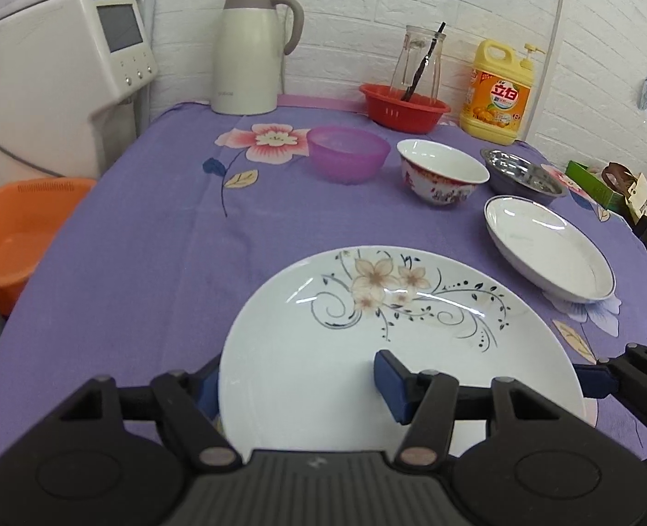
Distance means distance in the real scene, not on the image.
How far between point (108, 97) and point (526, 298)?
0.62 m

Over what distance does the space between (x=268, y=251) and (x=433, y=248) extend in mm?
151

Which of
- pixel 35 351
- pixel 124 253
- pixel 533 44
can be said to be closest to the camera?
pixel 35 351

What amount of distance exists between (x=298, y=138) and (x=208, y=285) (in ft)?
1.06

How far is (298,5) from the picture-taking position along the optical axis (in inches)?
18.31

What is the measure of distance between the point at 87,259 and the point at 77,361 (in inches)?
4.10

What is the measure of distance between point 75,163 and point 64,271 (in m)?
0.39

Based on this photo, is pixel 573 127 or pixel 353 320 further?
pixel 573 127

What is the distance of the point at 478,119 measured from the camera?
2.142 feet

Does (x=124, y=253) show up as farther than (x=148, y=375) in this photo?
Yes

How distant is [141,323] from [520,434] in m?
0.22

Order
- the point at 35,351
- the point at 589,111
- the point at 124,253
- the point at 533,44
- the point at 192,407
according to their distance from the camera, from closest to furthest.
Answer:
the point at 192,407 → the point at 35,351 → the point at 124,253 → the point at 533,44 → the point at 589,111

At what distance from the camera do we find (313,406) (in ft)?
0.46

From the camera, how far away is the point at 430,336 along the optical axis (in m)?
0.18

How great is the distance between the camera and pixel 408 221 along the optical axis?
1.115 feet

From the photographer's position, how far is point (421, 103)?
593 mm

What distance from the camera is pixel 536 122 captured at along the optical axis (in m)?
0.76

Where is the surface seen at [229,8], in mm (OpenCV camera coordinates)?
(-162, -445, 459)

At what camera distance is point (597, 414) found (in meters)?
0.18

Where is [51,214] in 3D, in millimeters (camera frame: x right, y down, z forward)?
(-511, -96, 490)

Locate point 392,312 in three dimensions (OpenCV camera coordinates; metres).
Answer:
(0.038, 0.027, 0.186)

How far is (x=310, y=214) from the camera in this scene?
12.79 inches

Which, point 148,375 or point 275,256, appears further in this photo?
point 275,256
